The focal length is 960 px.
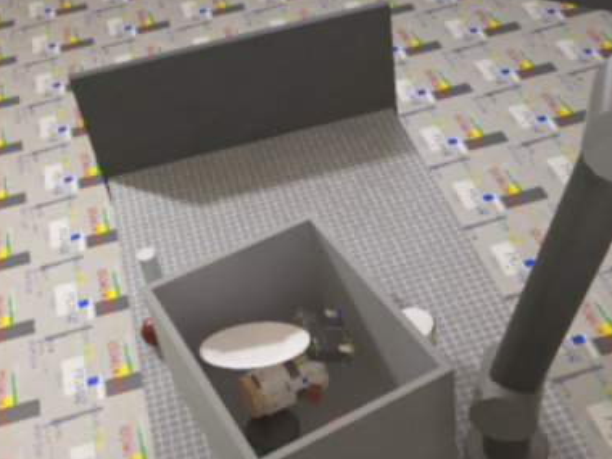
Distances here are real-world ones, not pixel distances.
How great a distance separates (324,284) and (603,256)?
2.012 feet

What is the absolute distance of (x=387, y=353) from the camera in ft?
4.746

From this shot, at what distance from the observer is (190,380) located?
1368 mm

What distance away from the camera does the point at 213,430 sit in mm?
1374

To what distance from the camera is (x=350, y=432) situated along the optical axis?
1.227 m

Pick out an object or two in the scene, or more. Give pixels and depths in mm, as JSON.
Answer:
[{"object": "plate", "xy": [255, 345], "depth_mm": 1454}, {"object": "box", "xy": [326, 335], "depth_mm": 1461}, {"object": "can", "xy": [272, 432], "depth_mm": 1444}]

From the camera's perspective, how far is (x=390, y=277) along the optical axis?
1722 mm

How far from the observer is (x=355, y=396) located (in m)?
1.521

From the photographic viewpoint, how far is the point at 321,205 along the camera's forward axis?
1901 millimetres

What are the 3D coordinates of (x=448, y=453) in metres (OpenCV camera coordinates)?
(0.208, 0.326, 1.374)

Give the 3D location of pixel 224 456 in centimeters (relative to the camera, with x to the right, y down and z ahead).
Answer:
(-11.9, 33.1, 138.1)

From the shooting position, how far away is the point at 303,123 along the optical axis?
209.0 cm
